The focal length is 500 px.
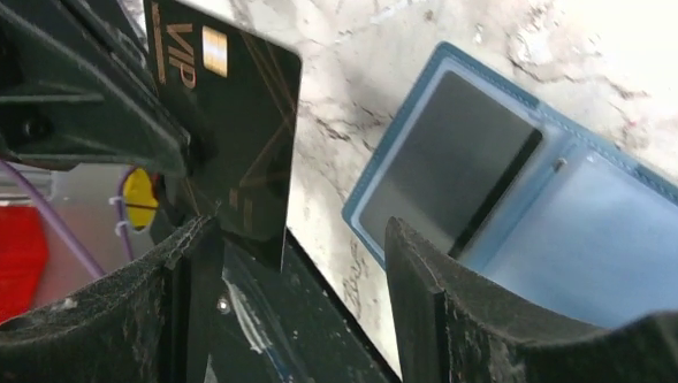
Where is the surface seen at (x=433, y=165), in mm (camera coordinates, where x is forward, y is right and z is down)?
(219, 41, -12)

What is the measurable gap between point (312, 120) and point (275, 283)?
0.104 meters

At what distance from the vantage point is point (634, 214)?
0.164m

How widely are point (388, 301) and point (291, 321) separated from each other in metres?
0.078

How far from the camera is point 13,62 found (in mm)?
166

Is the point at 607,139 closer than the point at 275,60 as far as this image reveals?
No

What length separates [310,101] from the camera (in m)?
0.296

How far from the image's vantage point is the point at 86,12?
0.504 feet

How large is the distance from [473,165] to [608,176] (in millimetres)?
50

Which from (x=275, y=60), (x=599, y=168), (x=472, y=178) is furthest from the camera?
(x=472, y=178)

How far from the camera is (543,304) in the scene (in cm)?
18.5

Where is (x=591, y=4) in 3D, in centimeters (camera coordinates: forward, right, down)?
(18.3, 9.3, -6.9)

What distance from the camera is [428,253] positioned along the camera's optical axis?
0.110 meters

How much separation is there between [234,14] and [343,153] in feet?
0.539

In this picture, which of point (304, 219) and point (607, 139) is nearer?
point (607, 139)

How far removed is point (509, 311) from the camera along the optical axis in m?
0.079

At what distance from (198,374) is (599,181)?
142mm

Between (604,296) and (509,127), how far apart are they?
6.8 centimetres

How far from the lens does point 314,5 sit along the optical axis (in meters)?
0.296

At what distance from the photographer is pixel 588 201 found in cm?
17.6

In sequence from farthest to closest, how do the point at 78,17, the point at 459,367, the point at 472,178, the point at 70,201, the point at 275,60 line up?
the point at 70,201 → the point at 472,178 → the point at 78,17 → the point at 275,60 → the point at 459,367

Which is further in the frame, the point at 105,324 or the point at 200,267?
the point at 200,267

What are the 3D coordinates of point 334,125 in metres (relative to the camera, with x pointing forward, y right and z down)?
(0.280, -0.003, -0.037)
